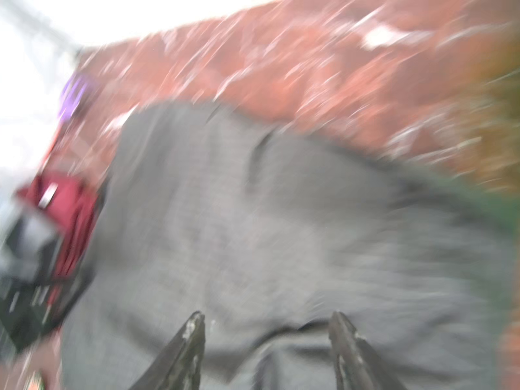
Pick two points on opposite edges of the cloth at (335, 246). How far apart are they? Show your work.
Physical size ≈ 57.5 cm
Opposite edges: (89, 246), (515, 246)
Apparent size = 515 − 89 = 426 px
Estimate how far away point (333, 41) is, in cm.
31.1
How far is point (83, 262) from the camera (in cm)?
38.8
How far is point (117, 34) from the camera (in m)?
0.514
